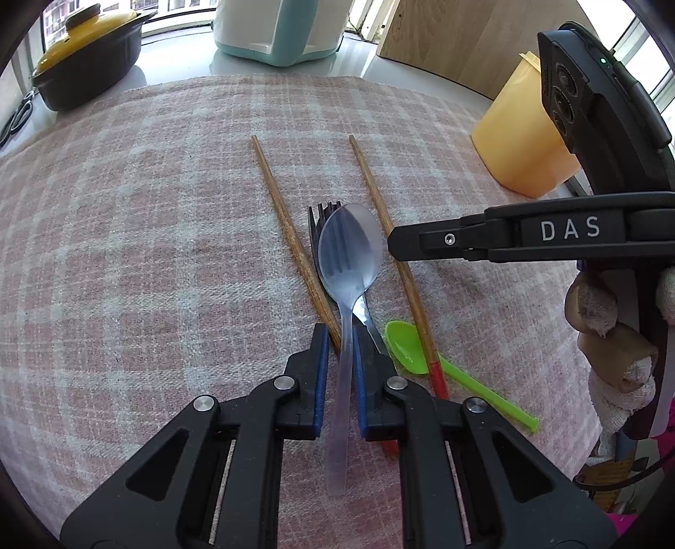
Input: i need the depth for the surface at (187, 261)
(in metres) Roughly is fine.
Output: Approximately 0.12 metres.
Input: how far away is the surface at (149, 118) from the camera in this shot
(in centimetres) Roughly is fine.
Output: Approximately 15 centimetres.
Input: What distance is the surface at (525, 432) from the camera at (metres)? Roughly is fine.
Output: About 0.13 metres from the camera.
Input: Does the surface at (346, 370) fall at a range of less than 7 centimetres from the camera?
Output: No
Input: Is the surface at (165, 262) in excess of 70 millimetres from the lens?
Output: Yes
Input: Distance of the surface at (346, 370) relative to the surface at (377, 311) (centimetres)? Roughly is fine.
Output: 4 centimetres
